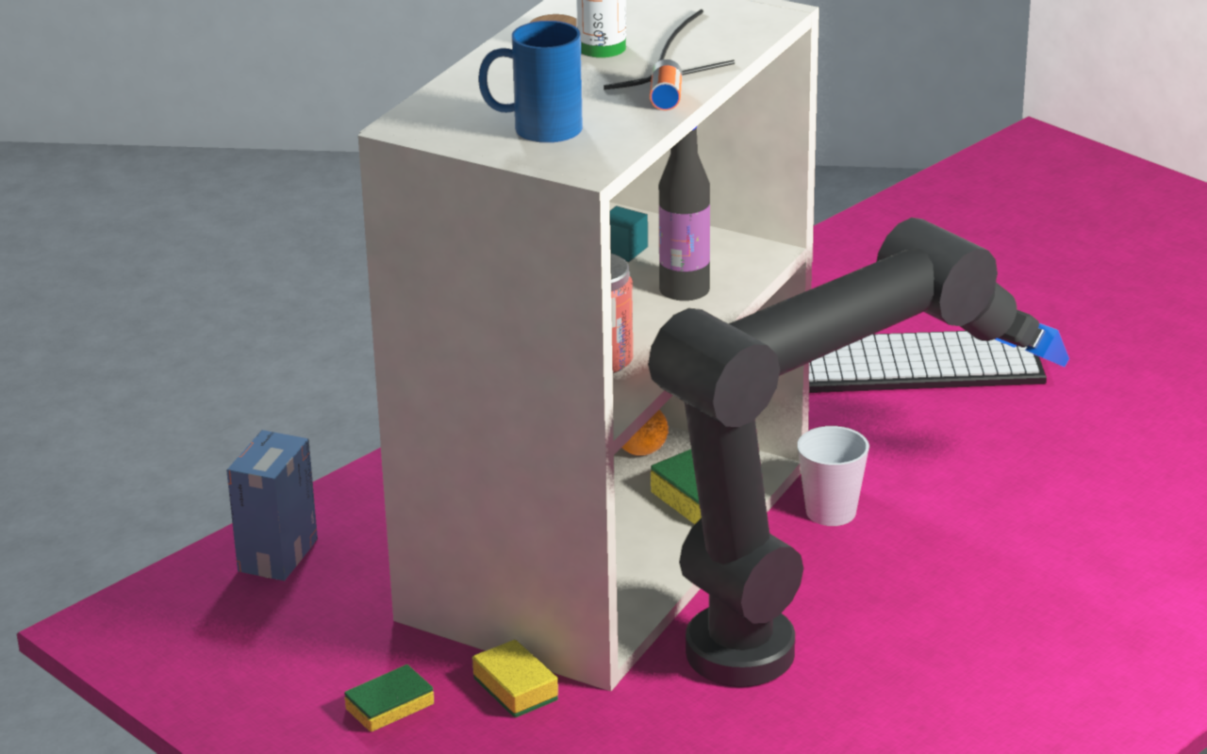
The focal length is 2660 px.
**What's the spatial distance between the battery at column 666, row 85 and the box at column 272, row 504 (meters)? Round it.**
0.7 metres

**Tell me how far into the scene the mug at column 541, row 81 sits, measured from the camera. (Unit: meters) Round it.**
2.8 metres

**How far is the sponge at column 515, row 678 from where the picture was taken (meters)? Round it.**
3.0 metres

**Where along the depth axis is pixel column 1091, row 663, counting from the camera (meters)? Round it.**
3.1 metres

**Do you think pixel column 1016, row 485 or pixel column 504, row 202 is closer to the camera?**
pixel column 504, row 202

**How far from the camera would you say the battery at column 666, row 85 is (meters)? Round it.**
2.8 metres

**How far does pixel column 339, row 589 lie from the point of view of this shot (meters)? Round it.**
3.2 metres

